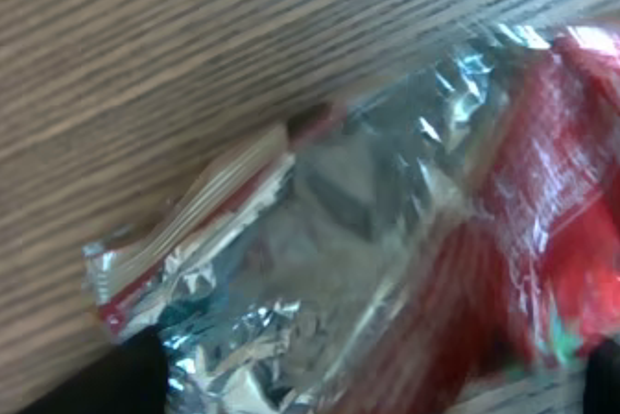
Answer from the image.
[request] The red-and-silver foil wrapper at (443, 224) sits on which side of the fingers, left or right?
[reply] right
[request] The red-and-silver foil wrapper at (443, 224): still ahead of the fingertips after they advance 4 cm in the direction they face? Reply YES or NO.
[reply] NO.
